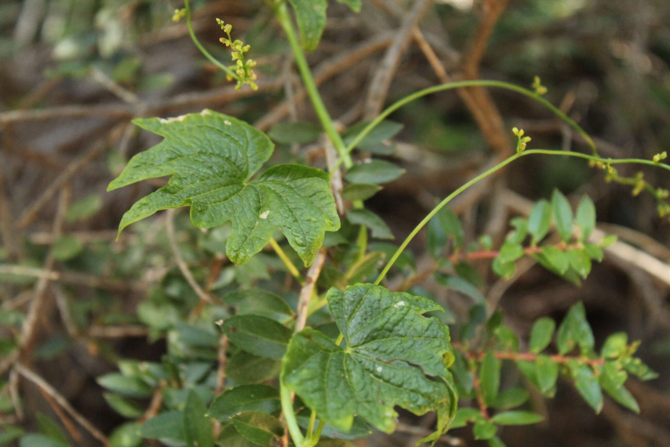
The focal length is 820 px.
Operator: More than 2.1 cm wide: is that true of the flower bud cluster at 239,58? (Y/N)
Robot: N
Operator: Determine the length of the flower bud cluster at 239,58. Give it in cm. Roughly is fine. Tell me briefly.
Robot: Probably 3 cm.
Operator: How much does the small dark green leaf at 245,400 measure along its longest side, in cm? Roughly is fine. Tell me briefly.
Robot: Roughly 3 cm at its longest.
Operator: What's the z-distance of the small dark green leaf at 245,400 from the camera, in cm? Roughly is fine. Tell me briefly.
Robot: The camera is 30 cm from the small dark green leaf at 245,400.
